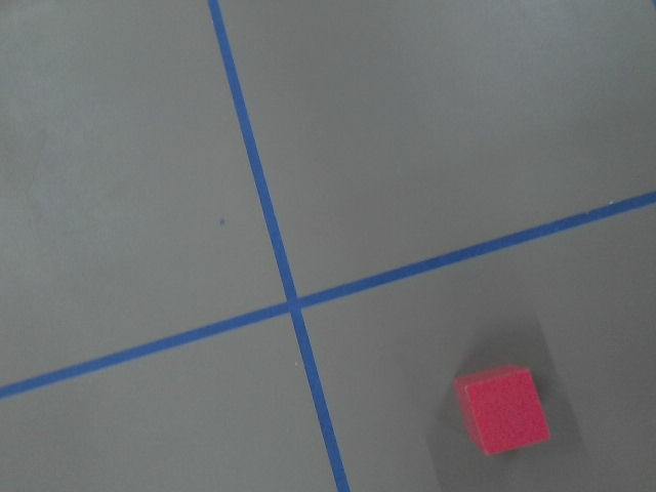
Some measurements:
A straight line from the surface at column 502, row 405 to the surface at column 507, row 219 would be 161 mm long.
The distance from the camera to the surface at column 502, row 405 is 349 mm.
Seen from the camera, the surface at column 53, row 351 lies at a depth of 432 mm.
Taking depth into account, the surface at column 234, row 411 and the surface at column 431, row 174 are 273 mm apart.
